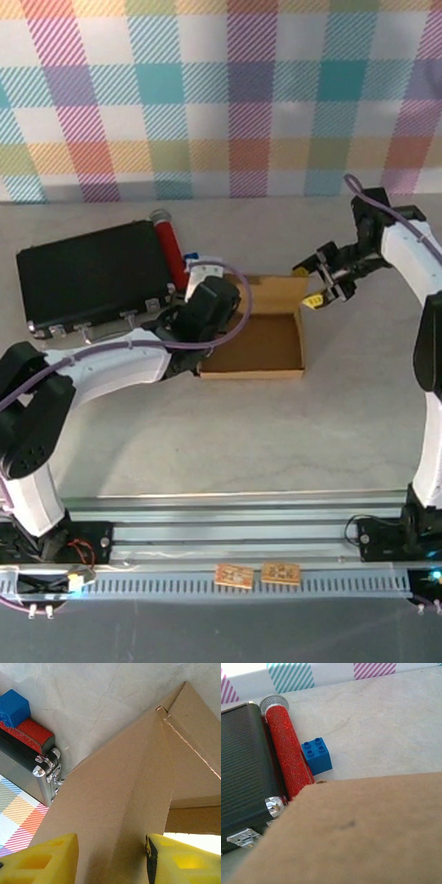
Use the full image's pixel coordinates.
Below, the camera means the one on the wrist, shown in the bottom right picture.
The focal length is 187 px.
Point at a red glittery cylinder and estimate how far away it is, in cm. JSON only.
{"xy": [287, 753], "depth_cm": 25.2}
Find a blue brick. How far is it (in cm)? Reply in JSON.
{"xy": [316, 755], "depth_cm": 24.7}
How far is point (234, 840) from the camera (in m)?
0.19
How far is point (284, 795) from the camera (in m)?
0.21
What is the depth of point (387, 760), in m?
0.27
